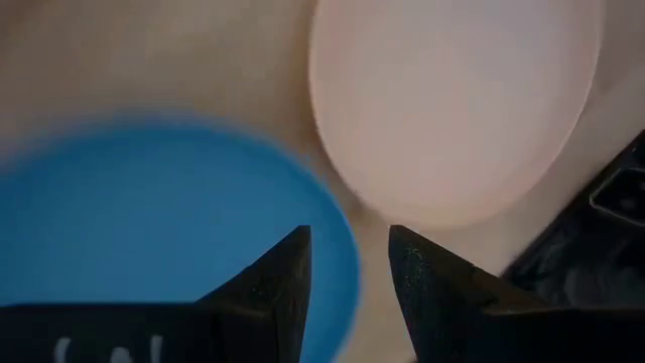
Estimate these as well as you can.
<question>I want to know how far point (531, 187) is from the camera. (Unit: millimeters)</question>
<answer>Roughly 254 mm.</answer>
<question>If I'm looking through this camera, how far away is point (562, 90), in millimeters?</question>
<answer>Roughly 237 mm.</answer>
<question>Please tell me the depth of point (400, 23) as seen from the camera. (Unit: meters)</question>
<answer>Roughly 0.182 m.</answer>
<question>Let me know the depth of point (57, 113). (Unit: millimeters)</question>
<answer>Roughly 145 mm.</answer>
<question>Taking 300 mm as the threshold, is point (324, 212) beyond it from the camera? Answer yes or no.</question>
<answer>No.</answer>
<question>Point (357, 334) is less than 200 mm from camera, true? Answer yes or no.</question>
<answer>No.</answer>
